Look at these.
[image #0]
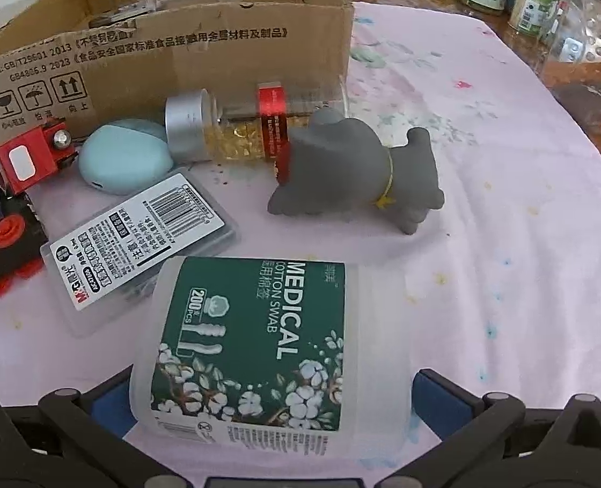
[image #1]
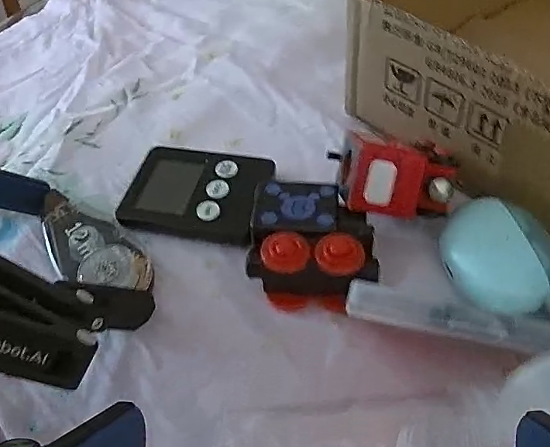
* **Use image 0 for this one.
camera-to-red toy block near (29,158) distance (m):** 0.167
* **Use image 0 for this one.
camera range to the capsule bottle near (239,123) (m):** 0.190
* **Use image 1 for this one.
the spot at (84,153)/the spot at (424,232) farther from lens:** spot at (84,153)
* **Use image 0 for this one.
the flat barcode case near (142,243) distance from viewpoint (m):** 0.170
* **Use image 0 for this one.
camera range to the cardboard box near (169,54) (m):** 0.191
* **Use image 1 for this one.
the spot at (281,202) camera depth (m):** 0.242
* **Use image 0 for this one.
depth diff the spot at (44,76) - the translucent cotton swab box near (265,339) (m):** 0.068
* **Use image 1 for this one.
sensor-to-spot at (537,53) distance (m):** 0.336
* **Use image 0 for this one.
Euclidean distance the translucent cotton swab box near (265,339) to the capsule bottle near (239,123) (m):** 0.117
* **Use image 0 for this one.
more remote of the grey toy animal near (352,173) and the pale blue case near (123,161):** pale blue case
